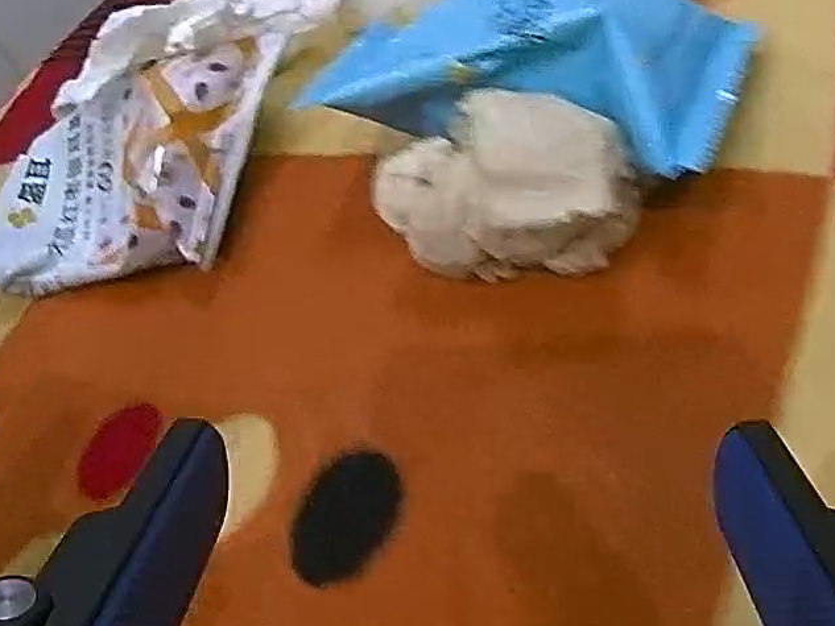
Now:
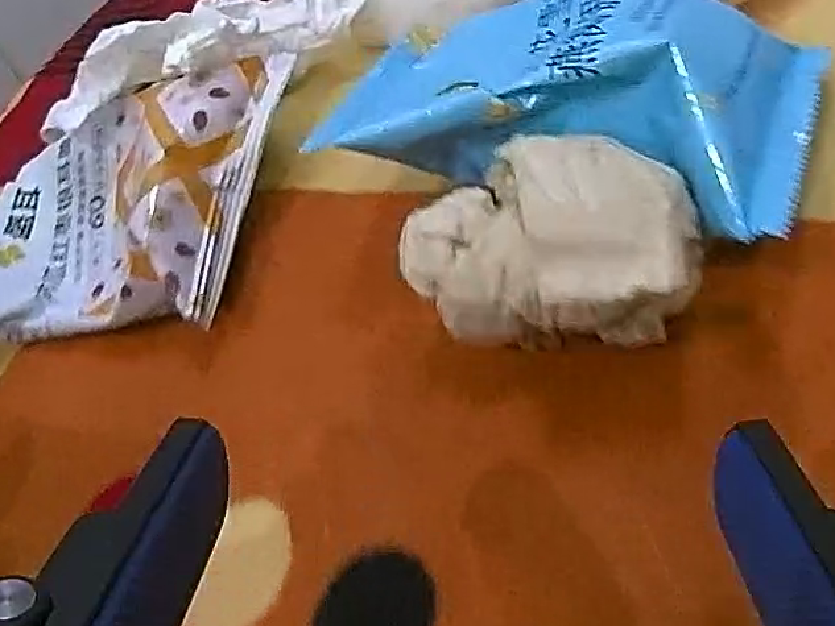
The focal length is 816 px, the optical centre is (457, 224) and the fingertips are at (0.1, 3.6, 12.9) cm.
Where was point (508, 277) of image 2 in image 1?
[466, 210]
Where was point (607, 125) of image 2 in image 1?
[554, 85]
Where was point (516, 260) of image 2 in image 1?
[473, 195]
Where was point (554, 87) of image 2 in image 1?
[508, 53]
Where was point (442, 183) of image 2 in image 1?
[412, 139]
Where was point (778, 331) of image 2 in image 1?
[704, 262]
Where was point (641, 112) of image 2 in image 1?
[583, 73]
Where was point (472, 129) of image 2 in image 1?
[439, 90]
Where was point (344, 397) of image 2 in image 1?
[326, 324]
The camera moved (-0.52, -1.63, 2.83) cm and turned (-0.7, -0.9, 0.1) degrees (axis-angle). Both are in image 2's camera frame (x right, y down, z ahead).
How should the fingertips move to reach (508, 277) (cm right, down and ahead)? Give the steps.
In image 1: (466, 210)
Lens distortion: small
Corrected for the turn = (466, 210) rotated by (0.7, 0.9, -0.1) degrees = (479, 200)
Parallax in y = 200 - 277 = -77 px
Pixels from centre = 200 - 224 = -24 px
Depth = (focal length * move down - pixels from centre * move ahead) / parallax = (816 * (-1.63) - (-24) * 2.83) / (-77) = (-1330.08 - (-67.92)) / (-77) = -1262.16 / (-77) = 16.4 cm
Right of the camera = (x - centre x) * depth / focal length = (508 - 457) * 16.4 / 816 = 1.0 cm
Down from the camera = (y - centre y) * depth / focal length = (277 - 224) * 16.4 / 816 = 1.1 cm
Offset = (right, down, depth) - fingertips = (1.0, 1.1, 16.4) - (0.1, 3.6, 12.9) = (0.9, -2.5, 3.5) cm
Between the fingers? no
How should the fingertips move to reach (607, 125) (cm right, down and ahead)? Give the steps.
In image 1: (554, 85)
Lens distortion: small
Corrected for the turn = (554, 85) rotated by (0.7, 0.9, -0.1) degrees = (567, 74)
Parallax in y = 74 - 125 = -51 px
Pixels from centre = 74 - 224 = -150 px
Depth = (focal length * move down - pixels from centre * move ahead) / parallax = (816 * (-1.63) - (-150) * 2.83) / (-51) = (-1330.08 - (-424.5)) / (-51) = -905.58 / (-51) = 17.8 cm
Right of the camera = (x - centre x) * depth / focal length = (607 - 457) * 17.8 / 816 = 3.3 cm
Down from the camera = (y - centre y) * depth / focal length = (125 - 224) * 17.8 / 816 = -2.2 cm
Offset = (right, down, depth) - fingertips = (3.3, -2.2, 17.8) - (0.1, 3.6, 12.9) = (3.2, -5.8, 4.9) cm
Between the fingers? no
